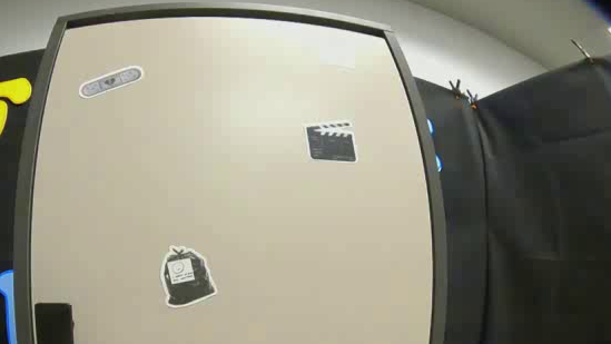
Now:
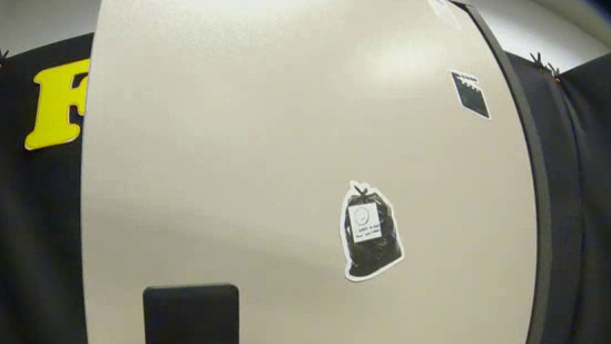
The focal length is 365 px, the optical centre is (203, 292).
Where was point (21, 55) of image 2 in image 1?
out of view
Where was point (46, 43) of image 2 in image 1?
out of view
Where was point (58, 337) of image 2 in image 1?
out of view
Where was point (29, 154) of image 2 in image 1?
out of view
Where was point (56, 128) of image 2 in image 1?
out of view
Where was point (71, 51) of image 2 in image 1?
out of view
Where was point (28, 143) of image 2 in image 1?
out of view
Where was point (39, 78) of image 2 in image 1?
out of view
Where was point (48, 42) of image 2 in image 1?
out of view
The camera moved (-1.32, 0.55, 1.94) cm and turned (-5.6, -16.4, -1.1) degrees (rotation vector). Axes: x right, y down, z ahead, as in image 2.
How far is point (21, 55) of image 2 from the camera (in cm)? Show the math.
Same point in image 1: out of view, so can't triangulate
Depth by eye ≈ 82.4 cm
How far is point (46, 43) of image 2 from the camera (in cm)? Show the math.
Same point in image 1: out of view, so can't triangulate
Depth by eye ≈ 81.3 cm
